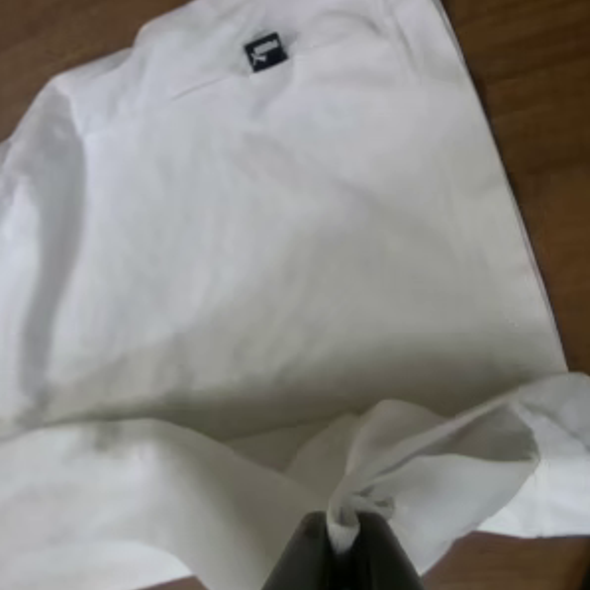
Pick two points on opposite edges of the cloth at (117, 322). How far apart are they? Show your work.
True span ~ 26.7 cm
Edges: (62, 75), (175, 577)
Span in pixels = sqrt((175 - 62)**2 + (577 - 75)**2) = 515 px
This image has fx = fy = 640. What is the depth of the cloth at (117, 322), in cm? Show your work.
Depth = focal length * true span / span in pixels = 640 * 26.7 / 515 = 33.2 cm
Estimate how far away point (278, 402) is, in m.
0.316
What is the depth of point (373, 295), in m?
0.296
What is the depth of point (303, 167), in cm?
29.7
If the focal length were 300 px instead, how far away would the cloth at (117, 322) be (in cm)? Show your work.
Depth = focal length * true span / span in pixels = 300 * 26.7 / 515 = 15.6 cm
